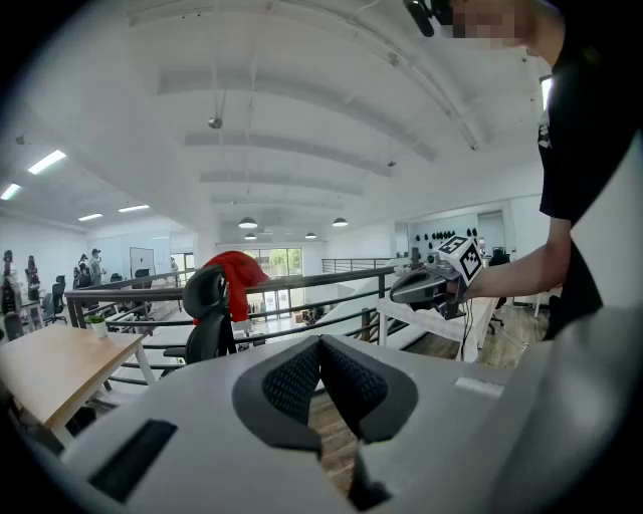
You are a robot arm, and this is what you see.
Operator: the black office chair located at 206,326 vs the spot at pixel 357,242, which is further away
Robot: the spot at pixel 357,242
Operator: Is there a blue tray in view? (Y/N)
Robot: N
